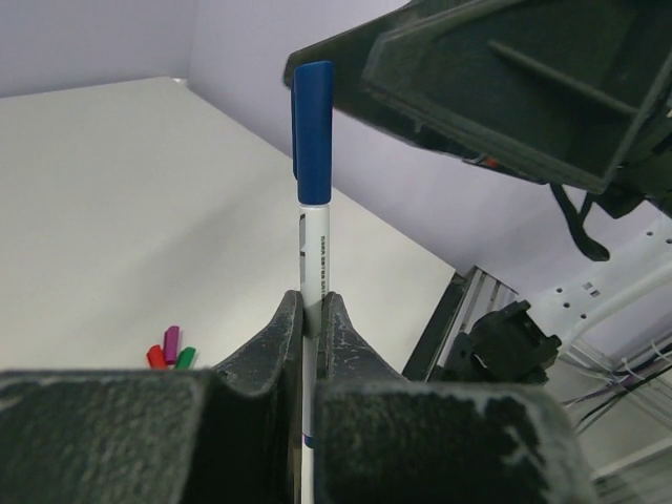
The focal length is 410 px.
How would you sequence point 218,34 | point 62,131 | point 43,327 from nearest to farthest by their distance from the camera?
1. point 43,327
2. point 62,131
3. point 218,34

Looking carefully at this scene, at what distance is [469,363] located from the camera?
19.25 inches

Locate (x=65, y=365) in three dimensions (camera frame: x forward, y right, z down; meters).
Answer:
(0.372, -0.247, 0.102)

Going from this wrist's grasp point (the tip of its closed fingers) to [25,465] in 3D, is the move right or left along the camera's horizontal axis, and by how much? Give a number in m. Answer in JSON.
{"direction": "left", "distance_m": 0.024}

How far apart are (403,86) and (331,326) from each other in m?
0.064

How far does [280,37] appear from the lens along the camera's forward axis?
741mm

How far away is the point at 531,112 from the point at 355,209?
0.637 m

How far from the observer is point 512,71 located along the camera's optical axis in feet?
0.367

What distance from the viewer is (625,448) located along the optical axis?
0.761 meters

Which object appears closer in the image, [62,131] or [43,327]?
[43,327]

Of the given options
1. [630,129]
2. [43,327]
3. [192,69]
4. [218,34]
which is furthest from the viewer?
[192,69]

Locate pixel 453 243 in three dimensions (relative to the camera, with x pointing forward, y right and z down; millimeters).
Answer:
(758, 218, -22)

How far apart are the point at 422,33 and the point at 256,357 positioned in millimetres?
87

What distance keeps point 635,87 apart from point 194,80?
0.911 metres

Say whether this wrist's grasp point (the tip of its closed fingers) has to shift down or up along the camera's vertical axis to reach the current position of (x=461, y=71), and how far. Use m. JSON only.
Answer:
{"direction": "up", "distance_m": 0.067}

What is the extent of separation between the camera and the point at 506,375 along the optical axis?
16.81 inches

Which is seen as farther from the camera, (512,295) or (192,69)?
(192,69)

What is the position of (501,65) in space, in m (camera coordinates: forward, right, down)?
(0.110, 0.045, -0.051)

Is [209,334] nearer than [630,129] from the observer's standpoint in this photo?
No

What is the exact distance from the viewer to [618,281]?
413 mm

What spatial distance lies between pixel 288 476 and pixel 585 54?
0.134 m

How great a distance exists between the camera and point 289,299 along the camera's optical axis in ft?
0.442

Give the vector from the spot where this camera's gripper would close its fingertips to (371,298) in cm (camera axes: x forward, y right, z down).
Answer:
(44.8, 5.1, 4.5)

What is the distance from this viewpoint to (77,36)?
2.102 ft

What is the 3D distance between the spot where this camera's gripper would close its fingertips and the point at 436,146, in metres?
0.093

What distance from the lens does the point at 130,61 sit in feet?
2.453

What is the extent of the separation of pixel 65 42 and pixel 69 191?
0.931 feet
